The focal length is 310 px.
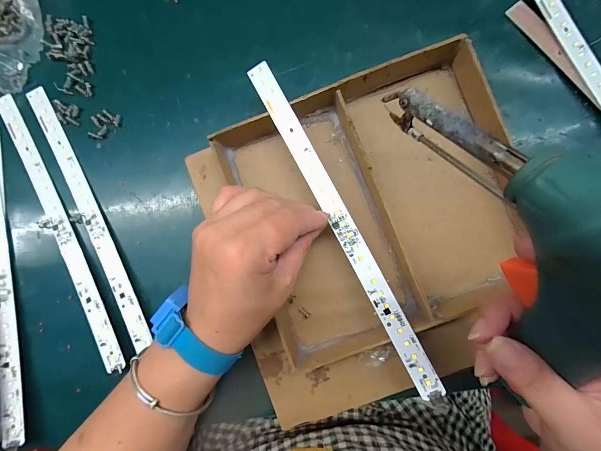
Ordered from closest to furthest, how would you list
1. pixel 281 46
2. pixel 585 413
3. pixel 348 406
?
1. pixel 585 413
2. pixel 348 406
3. pixel 281 46

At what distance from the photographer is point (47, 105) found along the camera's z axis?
303mm

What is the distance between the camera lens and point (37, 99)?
0.304 metres

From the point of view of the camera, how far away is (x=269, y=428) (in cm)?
30.0

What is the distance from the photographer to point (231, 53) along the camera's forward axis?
29.8 cm

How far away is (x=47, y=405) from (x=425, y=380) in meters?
0.325

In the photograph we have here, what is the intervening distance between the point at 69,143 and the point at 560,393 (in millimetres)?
413

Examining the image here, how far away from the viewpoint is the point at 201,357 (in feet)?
0.672

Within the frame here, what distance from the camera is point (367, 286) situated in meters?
0.240

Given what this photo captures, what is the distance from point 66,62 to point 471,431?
0.551 m

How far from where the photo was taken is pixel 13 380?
27.7cm

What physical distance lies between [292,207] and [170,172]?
0.148 meters

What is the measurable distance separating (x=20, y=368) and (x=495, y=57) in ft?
1.678

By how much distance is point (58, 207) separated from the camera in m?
0.296

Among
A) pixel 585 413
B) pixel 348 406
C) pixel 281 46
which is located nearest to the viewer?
pixel 585 413

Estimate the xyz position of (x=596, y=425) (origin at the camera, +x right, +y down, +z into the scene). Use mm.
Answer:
(136, 92, 143)

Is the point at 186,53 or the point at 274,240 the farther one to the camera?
the point at 186,53

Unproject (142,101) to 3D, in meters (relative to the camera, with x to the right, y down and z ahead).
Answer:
(-0.152, -0.119, 0.300)

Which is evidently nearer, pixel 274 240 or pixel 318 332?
pixel 274 240

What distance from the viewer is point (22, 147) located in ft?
0.995

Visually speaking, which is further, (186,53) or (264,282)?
(186,53)

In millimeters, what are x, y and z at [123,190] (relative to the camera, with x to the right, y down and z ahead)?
(-168, -33, 296)

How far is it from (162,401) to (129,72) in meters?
0.292
